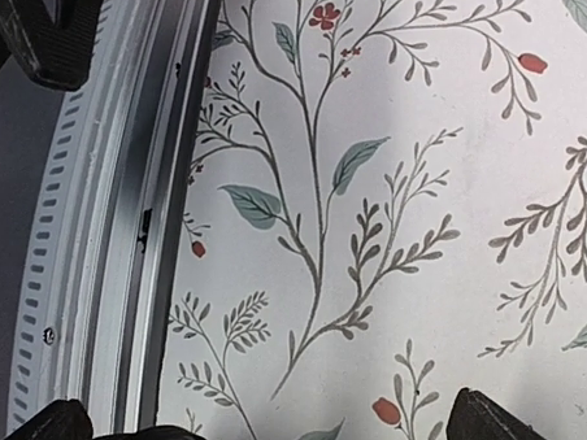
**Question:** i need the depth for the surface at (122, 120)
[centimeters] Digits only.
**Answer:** 24.1

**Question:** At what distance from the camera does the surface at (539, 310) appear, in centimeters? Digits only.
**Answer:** 12.2

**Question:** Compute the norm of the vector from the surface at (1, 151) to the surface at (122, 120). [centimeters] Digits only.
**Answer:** 17.2

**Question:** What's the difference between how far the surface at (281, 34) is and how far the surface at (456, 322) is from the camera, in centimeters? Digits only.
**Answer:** 6.5

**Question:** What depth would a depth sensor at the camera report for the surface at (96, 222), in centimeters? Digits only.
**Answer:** 22.9

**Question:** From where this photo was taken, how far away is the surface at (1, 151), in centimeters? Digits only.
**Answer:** 32.2

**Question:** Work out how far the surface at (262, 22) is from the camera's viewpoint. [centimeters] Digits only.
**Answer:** 20.7

